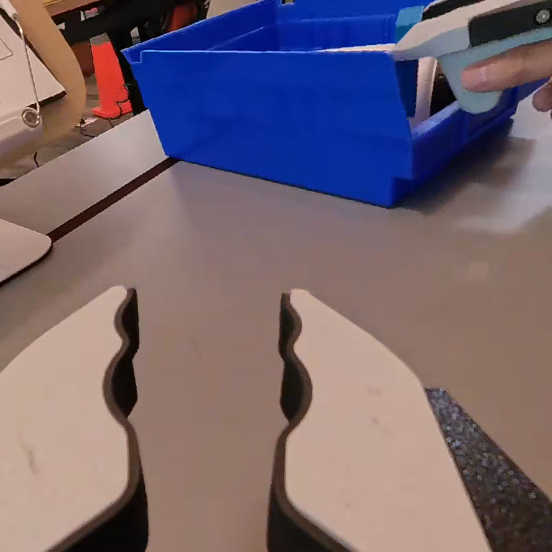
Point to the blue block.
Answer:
(407, 18)

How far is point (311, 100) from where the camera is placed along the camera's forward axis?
0.357 meters

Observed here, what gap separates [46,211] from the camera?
46.0 cm

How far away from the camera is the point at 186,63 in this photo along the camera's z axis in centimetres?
41.9

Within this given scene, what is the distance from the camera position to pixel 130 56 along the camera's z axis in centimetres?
47.5

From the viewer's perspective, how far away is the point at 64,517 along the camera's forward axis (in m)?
0.062

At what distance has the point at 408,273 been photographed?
1.008 ft

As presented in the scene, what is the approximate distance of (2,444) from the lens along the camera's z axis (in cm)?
7.2

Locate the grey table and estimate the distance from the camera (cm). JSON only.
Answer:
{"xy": [519, 352], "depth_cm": 24.4}

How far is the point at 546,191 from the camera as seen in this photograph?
365 mm
